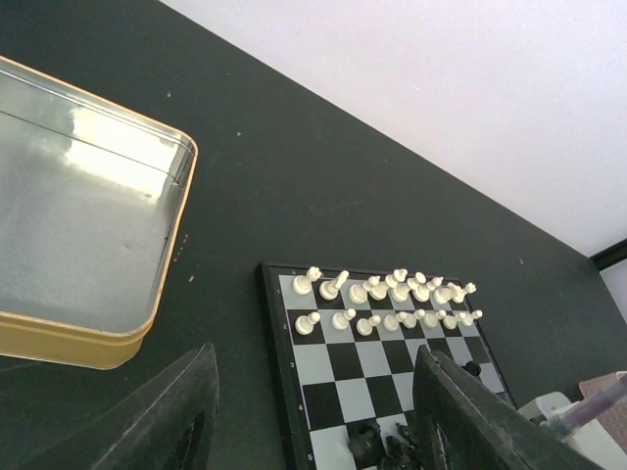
remaining fingertip advance to the board located at (x=340, y=379): 161 millimetres.
fingertip-to-board located at (x=340, y=379) lateral offset: Right: 18 millimetres.
required vertical TCP shift to the board located at (x=340, y=379), wrist frame: Down: 169 millimetres.
